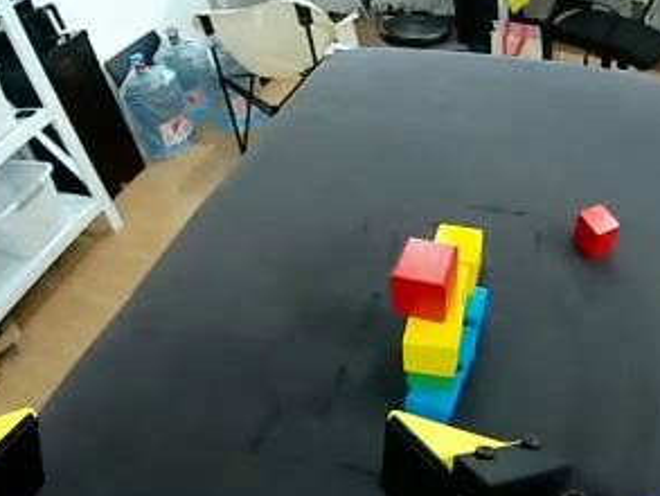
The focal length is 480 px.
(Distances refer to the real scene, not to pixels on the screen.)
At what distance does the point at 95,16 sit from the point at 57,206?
1.055 meters

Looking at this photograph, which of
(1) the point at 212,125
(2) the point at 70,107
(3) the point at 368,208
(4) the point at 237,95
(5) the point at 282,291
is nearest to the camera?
(5) the point at 282,291

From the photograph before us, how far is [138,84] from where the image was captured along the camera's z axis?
176.0 centimetres

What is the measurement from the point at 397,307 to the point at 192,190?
1.639 metres

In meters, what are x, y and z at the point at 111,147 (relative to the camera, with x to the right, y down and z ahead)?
(-0.872, -0.415, 1.748)

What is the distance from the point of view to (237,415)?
12.59 inches

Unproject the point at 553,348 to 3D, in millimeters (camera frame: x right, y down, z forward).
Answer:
(172, 73, 325)

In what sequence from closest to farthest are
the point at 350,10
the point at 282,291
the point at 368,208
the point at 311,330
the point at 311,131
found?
1. the point at 311,330
2. the point at 282,291
3. the point at 368,208
4. the point at 311,131
5. the point at 350,10

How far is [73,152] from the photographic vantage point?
1.425 meters

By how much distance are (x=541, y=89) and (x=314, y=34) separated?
3.447 ft

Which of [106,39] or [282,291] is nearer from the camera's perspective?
[282,291]

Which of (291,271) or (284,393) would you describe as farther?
(291,271)

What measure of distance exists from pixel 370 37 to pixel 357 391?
2.044 metres

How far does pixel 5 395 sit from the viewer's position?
3.758ft

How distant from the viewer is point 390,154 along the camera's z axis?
1.716 ft

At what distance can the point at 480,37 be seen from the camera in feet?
6.981

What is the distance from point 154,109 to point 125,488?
181.1cm

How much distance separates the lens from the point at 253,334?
0.370 meters

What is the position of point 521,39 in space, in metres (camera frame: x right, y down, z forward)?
(0.871, -0.862, 1.792)

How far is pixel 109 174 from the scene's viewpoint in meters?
1.760

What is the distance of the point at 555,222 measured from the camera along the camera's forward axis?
1.362 feet

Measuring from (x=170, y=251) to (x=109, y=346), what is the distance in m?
0.120

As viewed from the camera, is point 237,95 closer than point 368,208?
No
